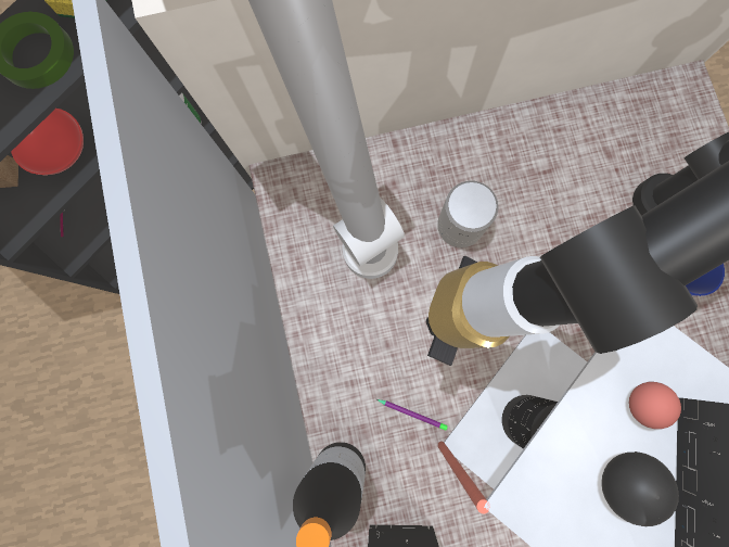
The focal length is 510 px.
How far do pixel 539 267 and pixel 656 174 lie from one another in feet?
1.93

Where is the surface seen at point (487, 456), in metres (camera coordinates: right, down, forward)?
(0.183, 0.269, 0.741)

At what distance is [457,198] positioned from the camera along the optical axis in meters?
0.70

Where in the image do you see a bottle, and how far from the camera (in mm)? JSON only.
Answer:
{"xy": [330, 495], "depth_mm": 532}

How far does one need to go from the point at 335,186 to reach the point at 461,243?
0.32 m

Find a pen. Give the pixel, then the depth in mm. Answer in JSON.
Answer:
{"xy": [413, 415], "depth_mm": 752}

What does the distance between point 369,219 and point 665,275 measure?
364 millimetres

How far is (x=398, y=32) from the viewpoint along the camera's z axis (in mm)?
582

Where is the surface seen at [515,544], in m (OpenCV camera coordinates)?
(0.220, 0.391, 0.725)

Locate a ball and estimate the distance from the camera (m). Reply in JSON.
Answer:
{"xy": [640, 488], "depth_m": 0.385}

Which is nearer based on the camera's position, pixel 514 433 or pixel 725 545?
pixel 725 545

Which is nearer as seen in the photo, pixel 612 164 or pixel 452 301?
pixel 452 301

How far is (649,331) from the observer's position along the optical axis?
0.25m

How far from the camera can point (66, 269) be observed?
114.6 cm

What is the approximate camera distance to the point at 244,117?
0.69 m

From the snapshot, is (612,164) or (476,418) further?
(612,164)

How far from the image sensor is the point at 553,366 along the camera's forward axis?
0.76m

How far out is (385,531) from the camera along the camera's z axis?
27.87 inches

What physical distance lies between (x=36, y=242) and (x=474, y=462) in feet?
3.43

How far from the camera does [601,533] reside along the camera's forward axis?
0.43m
